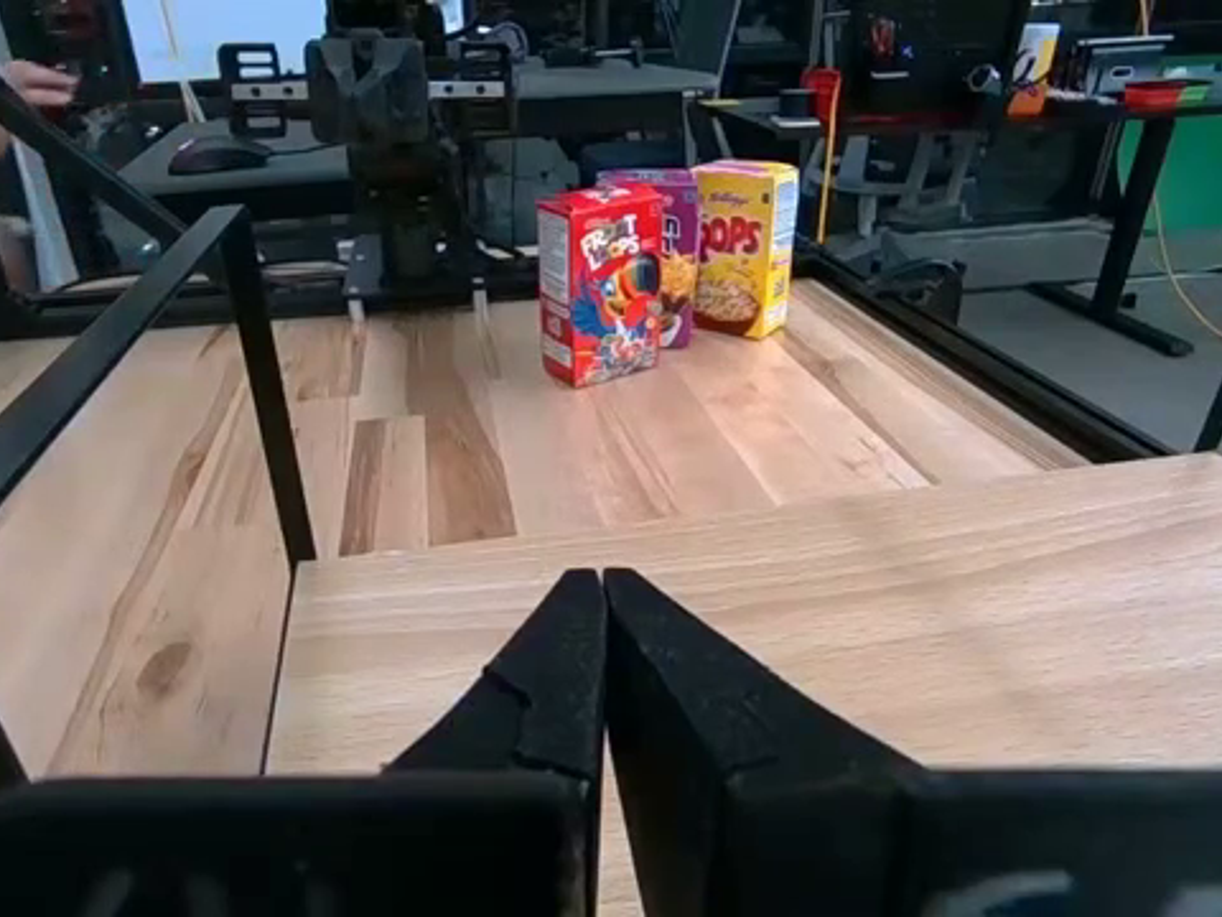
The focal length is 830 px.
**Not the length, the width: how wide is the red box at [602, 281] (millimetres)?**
86 mm.

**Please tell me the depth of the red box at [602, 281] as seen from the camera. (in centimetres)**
55.4 cm.

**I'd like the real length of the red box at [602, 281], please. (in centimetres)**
12.9 cm.

